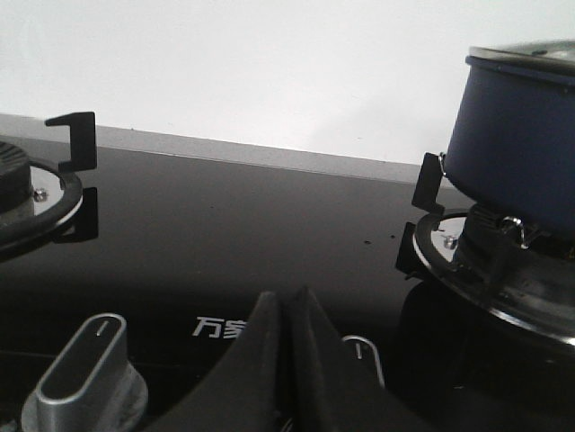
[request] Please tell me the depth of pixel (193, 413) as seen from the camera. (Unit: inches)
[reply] roughly 2.5 in
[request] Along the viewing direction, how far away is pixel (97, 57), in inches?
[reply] roughly 20.2 in
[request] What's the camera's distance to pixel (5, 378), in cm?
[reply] roughly 18.8 cm
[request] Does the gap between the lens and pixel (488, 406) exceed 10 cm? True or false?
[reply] true
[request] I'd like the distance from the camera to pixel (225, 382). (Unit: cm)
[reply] roughly 7.3 cm
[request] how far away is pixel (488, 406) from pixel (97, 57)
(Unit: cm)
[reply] roughly 50.6 cm
